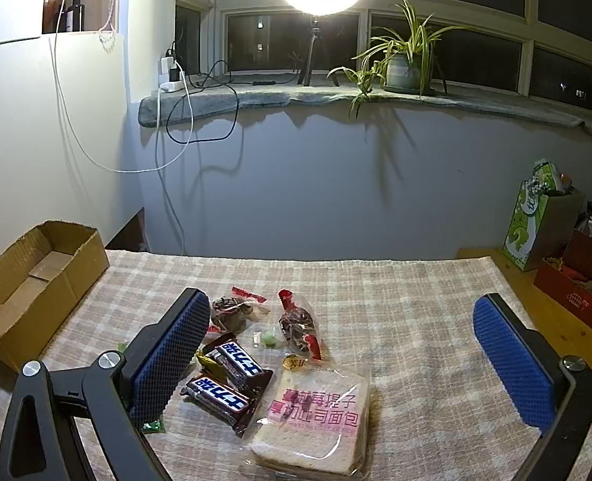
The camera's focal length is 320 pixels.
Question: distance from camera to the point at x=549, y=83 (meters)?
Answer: 1.156

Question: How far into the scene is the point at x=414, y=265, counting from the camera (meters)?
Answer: 0.442

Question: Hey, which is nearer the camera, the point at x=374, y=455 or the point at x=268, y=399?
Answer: point at x=374, y=455

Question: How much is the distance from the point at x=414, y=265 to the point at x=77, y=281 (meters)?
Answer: 0.485

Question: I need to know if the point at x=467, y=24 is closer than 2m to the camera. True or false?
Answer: True.

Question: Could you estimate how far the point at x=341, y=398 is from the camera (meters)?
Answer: 0.243

